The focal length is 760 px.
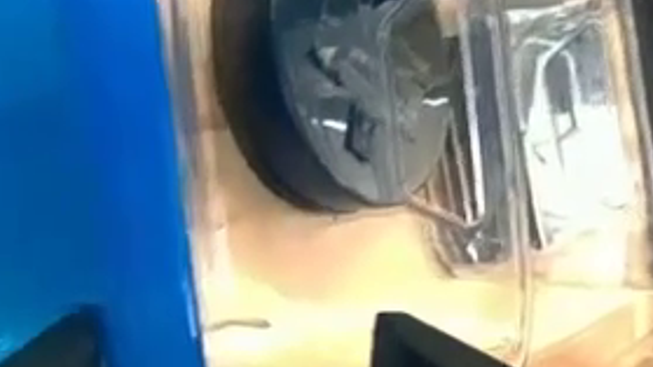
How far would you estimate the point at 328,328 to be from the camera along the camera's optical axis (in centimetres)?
33.5

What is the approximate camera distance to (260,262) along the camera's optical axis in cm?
30.5

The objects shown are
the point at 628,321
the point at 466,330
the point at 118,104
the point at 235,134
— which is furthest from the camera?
the point at 628,321

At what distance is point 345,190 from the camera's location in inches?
12.18

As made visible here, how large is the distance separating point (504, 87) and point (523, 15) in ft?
0.15

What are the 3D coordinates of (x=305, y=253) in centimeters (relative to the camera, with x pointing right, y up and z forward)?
(-1.0, -3.0, 32.8)

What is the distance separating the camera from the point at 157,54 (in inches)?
3.80

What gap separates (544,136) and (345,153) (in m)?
0.18

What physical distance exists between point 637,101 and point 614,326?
205 millimetres

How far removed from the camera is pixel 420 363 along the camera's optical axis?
0.302ft

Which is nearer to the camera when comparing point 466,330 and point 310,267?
point 310,267

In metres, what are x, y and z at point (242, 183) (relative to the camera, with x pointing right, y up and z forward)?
(-0.034, 0.000, 0.301)

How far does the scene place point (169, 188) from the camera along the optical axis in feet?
0.31

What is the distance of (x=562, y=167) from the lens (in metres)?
0.46

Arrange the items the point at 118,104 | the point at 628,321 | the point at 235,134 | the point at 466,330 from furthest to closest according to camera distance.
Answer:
the point at 628,321 > the point at 466,330 > the point at 235,134 > the point at 118,104

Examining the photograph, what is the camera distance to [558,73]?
463mm

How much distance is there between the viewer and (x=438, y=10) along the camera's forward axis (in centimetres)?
36.3

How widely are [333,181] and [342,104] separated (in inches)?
1.21

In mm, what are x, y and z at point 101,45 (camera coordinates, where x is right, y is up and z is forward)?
(-29, 18, 95)

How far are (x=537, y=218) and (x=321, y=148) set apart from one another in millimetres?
180

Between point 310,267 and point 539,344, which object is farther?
point 539,344

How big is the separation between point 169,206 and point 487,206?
0.34m
